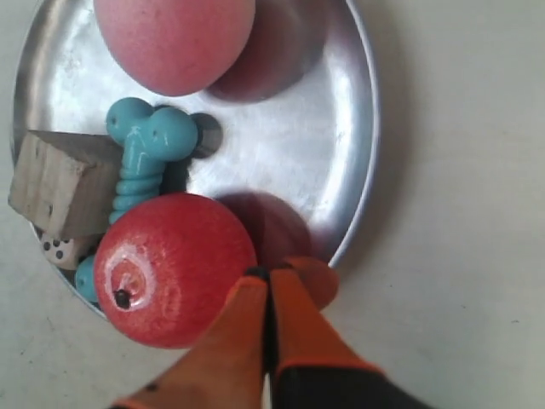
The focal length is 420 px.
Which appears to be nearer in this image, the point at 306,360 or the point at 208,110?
the point at 306,360

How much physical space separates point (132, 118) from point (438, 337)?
7.99 inches

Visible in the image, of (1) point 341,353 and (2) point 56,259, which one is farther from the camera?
(2) point 56,259

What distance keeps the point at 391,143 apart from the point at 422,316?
87 millimetres

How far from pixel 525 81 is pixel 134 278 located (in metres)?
0.20

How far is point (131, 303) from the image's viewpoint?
0.19m

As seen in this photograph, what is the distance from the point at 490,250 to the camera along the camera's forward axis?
0.20 m

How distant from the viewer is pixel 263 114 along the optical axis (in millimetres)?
240

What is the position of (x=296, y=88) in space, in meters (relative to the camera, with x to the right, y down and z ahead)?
(0.014, -0.054, 0.230)

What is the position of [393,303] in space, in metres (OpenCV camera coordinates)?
(0.063, 0.060, 0.215)

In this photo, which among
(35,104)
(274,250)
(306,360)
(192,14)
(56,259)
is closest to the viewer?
(306,360)

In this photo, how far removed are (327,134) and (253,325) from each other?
15.4 cm

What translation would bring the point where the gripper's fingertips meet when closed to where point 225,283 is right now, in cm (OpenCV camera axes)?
(-2.1, 1.4, 7.9)

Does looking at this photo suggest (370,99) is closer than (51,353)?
Yes

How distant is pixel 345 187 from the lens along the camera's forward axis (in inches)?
8.65

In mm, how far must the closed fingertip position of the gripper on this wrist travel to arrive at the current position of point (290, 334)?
38

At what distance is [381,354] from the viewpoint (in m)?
0.22

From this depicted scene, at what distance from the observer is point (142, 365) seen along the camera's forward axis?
29.0cm

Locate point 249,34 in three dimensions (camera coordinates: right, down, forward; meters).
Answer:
(-0.012, -0.086, 0.240)

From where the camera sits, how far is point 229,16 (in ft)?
0.67

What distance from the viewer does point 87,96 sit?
298mm

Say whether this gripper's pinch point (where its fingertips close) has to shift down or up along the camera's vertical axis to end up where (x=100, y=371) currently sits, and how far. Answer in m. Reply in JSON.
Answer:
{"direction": "down", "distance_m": 0.102}

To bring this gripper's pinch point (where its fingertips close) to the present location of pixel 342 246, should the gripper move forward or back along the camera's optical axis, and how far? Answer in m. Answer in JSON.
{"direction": "forward", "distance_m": 0.091}

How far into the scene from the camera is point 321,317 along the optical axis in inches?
3.53

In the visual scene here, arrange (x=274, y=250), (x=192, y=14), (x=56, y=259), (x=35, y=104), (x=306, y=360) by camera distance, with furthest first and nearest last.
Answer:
(x=35, y=104), (x=56, y=259), (x=274, y=250), (x=192, y=14), (x=306, y=360)

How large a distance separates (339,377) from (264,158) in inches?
7.11

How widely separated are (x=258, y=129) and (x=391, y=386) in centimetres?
18.9
